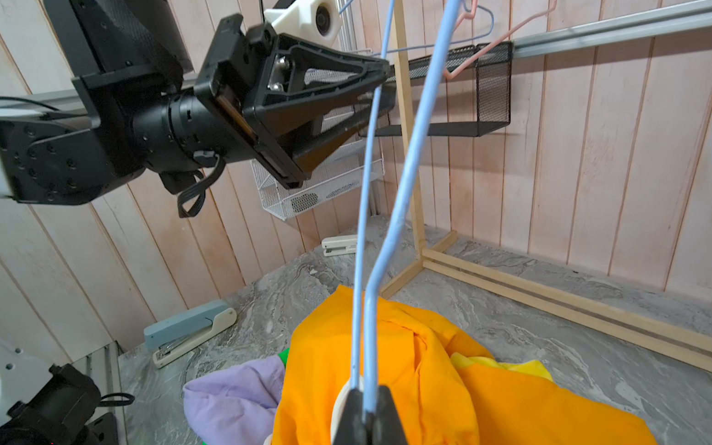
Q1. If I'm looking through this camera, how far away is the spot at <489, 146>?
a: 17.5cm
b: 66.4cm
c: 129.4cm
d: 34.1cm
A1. b: 66.4cm

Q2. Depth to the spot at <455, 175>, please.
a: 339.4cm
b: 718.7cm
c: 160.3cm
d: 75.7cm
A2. d: 75.7cm

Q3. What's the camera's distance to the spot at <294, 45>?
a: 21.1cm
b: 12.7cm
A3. a: 21.1cm

